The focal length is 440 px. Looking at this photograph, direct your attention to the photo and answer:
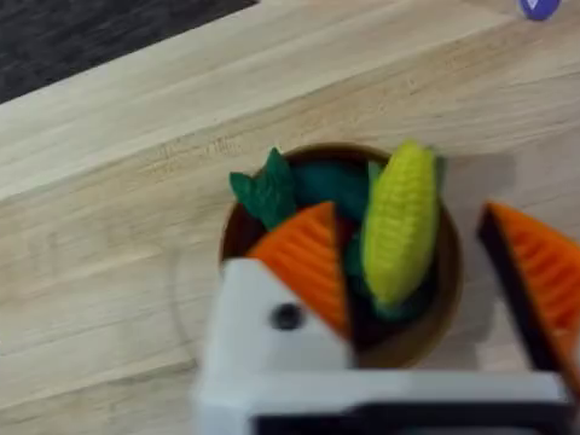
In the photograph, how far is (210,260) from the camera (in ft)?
1.247

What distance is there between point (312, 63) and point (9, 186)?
1.041ft

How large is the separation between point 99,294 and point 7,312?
0.097 m

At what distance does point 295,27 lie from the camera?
401mm

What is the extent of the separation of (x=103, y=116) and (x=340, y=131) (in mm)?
229

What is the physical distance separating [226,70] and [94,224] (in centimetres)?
18.7

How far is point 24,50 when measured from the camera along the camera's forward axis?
1.634m

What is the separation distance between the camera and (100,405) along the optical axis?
14.97 inches

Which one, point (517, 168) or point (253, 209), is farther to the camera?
point (517, 168)

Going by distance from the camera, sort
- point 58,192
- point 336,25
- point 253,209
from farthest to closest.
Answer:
point 58,192
point 336,25
point 253,209

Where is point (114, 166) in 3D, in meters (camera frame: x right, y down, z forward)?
(-0.165, -0.048, 0.416)

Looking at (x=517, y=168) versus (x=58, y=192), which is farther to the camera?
(x=58, y=192)

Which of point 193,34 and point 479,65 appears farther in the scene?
point 193,34

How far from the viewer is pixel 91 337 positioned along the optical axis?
39.2 centimetres

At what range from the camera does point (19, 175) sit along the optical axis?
1.430 ft

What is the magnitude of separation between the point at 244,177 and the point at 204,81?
0.173 metres

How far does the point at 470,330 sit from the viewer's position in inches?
12.86

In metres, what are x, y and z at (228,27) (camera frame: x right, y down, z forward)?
(-0.057, -0.178, 0.416)

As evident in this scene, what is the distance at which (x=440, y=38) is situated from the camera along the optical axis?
37.2 centimetres

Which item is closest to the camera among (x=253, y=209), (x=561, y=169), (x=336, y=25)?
(x=253, y=209)

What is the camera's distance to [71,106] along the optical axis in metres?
0.436

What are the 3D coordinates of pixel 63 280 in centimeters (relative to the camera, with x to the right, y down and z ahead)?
(-20.8, 5.8, 40.7)

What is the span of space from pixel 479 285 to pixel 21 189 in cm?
42.5
